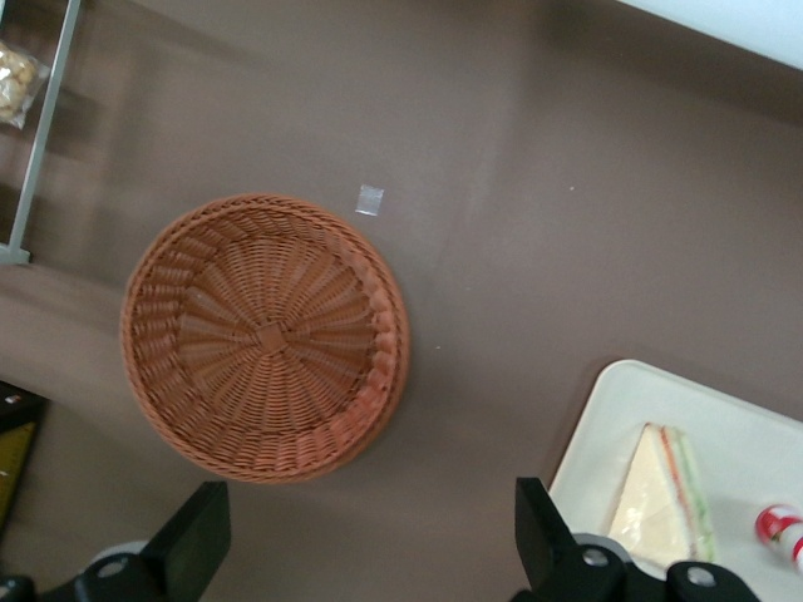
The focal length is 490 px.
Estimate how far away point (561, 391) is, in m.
0.536
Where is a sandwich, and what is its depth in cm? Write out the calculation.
Location: (661, 494)
Edges: (617, 502), (700, 488)
Size in the image = sqrt((700 - 617)^2 + (502 - 488)^2) = 84 px
Real size: about 9.1 cm
Depth = focal length * real size / size in the image = 490 * 9.1 / 84 = 53.1 cm
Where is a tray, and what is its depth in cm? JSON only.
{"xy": [589, 439], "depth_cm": 53.5}
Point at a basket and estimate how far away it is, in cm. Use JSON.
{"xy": [266, 335], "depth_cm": 53.0}
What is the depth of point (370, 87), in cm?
51.8
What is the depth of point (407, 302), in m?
0.534
